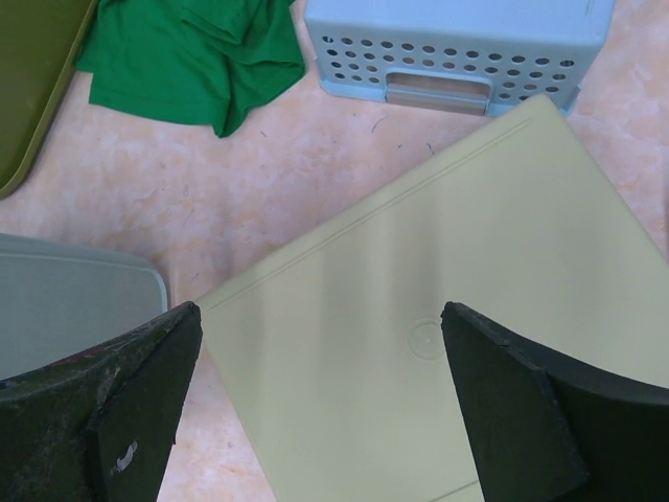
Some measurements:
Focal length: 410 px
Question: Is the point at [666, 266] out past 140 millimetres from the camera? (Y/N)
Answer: Y

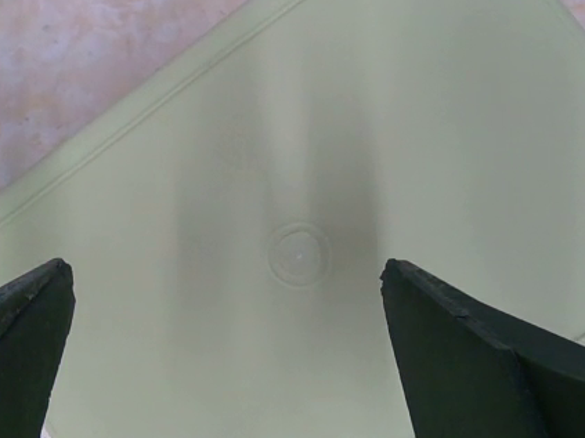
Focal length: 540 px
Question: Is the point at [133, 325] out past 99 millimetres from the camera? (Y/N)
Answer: Y

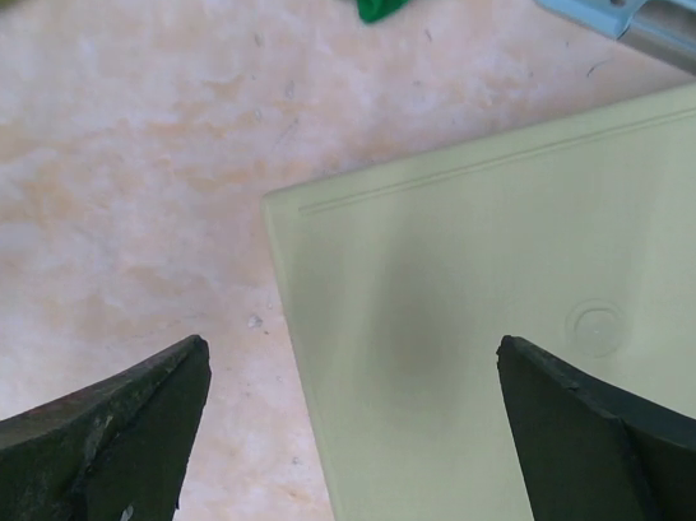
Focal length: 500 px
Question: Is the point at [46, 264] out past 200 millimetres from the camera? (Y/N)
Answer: Y

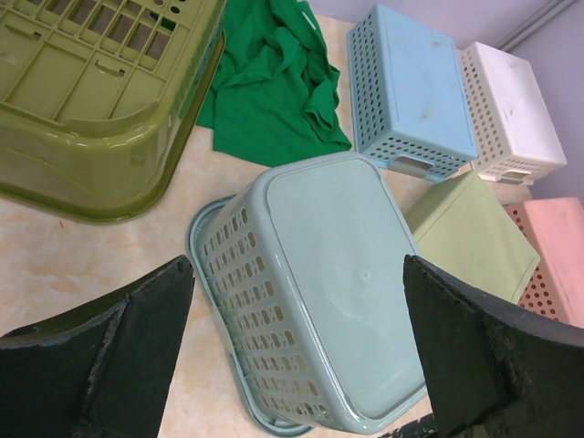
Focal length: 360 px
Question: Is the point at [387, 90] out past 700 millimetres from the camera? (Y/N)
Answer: N

